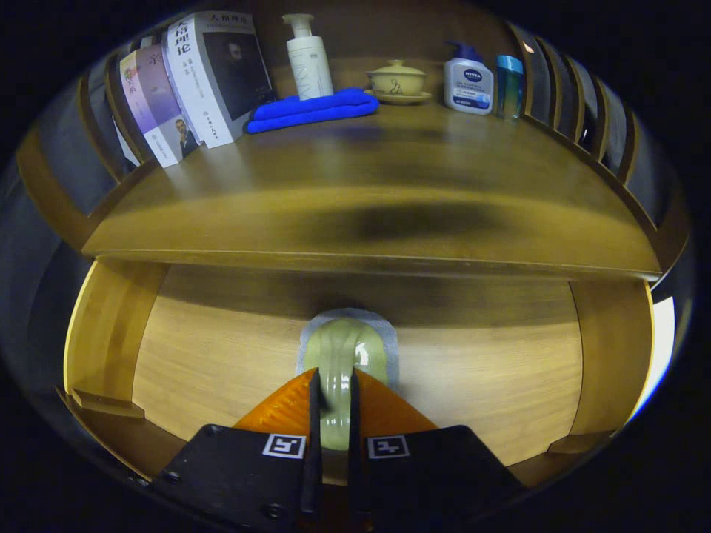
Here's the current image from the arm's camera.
> What is the depth value of the countertop located at 380,192? Measure in mm.
121 mm
> What's the z-distance of the pale green pouch located at 346,352 from the camera? Measure in mm.
138 mm
> Quick one: how much further out is the saucer located at 399,99 than the folded blue cloth located at 314,110? Measure in mm.
30 mm
> What distance separates the point at 189,276 from the camera? Measure in mm.
244 mm
> What distance separates the folded blue cloth located at 314,110 from the saucer located at 399,99? Measure in mm.
112 mm
> Seen from the camera, which is farther off, the point at 242,183 or the point at 241,214?
the point at 242,183
> Where along the depth axis is the point at 325,198, counting from the camera? Measure in mm.
121 mm
